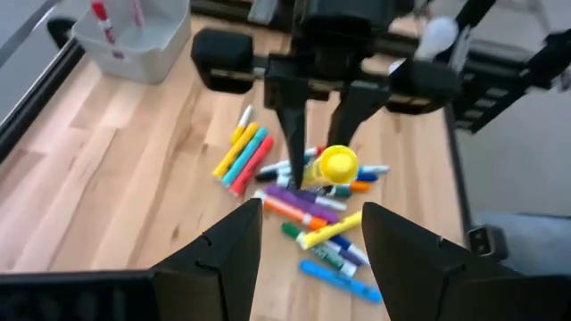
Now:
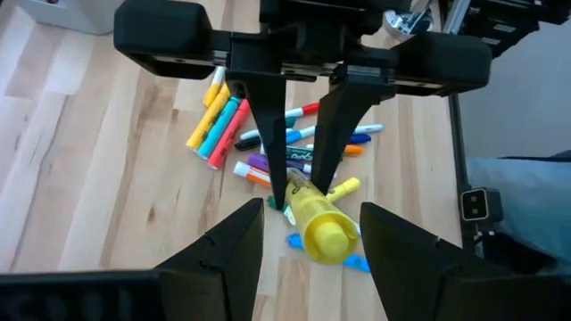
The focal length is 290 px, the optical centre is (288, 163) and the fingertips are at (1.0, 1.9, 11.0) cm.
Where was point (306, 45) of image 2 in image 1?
[322, 59]
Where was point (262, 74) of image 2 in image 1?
[291, 79]
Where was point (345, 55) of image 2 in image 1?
[351, 74]
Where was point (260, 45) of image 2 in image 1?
[291, 61]
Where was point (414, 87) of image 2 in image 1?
[407, 105]
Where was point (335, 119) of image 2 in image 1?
[342, 121]
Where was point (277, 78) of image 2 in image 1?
[301, 82]
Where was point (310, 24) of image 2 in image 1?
[326, 45]
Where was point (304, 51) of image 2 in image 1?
[321, 64]
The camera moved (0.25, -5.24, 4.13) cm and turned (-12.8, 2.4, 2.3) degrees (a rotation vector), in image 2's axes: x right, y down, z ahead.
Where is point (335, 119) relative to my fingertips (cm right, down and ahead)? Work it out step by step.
In image 1: (342, 121)
Lens distortion: small
With the camera's turn undone = (342, 121) rotated by (12.8, -2.4, -2.3) degrees = (329, 50)
Shift in y = 50 - 119 = -69 px
Pixels from centre = 50 - 163 = -113 px
Depth = (focal length * move down - pixels from centre * move ahead) / shift = (290 * (-5.24) - (-113) * 4.13) / (-69) = (-1519.6 - (-466.69)) / (-69) = -1052.91 / (-69) = 15.3 cm
Right of the camera = (x - centre x) * depth / focal length = (335 - 288) * 15.3 / 290 = 2.5 cm
Down from the camera = (y - centre y) * depth / focal length = (119 - 163) * 15.3 / 290 = -2.3 cm
Offset = (right, down, depth) - fingertips = (2.5, -2.3, 15.3) - (1.0, 1.9, 11.0) = (1.5, -4.2, 4.3) cm
Between the fingers? no
